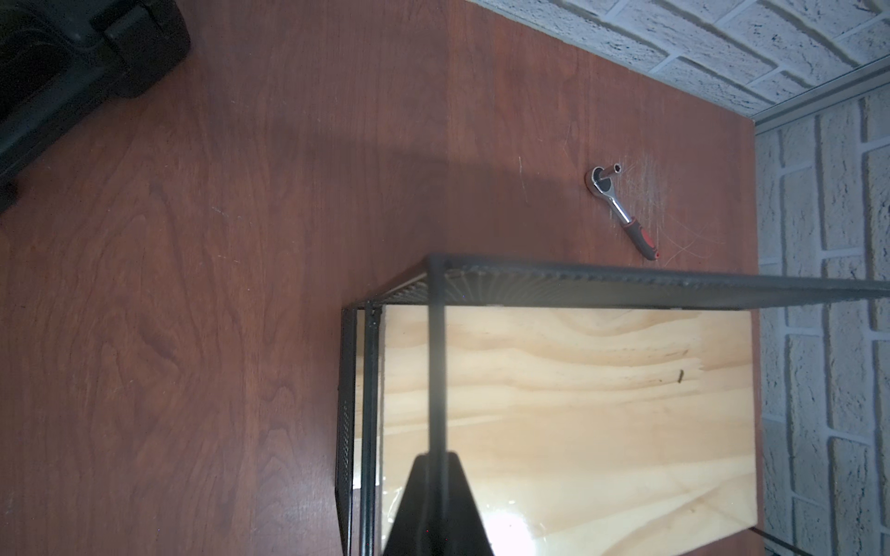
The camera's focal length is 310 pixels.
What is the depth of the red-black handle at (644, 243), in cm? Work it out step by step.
True span ≈ 6.5 cm
Opposite edges: (629, 222), (656, 259)
Span in pixels = √((656 − 629)² + (259 − 222)²) = 46 px
Depth = focal length × true span ÷ span in pixels = 310 × 6.5 ÷ 46 = 43.8 cm
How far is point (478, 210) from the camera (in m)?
0.356
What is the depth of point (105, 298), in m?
0.239
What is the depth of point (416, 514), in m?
0.067
